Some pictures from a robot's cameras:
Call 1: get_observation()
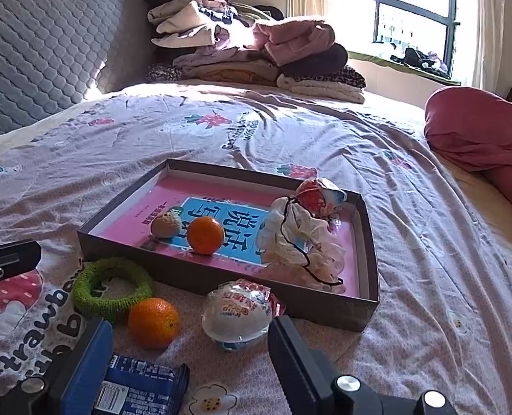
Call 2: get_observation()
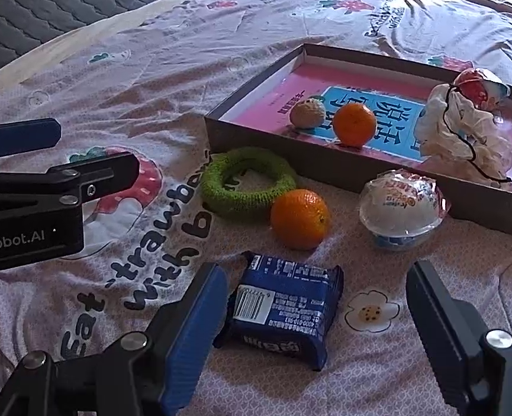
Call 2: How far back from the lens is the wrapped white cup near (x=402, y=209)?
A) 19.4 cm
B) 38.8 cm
A) 19.4 cm
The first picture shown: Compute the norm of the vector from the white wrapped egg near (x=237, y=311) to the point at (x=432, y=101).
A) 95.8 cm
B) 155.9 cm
A) 95.8 cm
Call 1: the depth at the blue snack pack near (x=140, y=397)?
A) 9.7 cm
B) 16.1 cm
B) 16.1 cm
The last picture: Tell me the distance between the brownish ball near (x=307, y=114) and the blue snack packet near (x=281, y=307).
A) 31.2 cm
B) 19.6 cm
B) 19.6 cm
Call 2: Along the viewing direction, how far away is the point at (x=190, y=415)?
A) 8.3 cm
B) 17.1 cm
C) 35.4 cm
B) 17.1 cm
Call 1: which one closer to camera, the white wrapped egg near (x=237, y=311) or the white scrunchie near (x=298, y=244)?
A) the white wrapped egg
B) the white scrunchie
A) the white wrapped egg
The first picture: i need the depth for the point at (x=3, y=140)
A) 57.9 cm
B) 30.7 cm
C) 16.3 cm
A) 57.9 cm
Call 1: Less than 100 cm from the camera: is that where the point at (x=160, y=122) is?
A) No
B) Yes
B) Yes
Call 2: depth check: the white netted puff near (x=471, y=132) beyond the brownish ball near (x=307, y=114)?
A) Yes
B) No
B) No
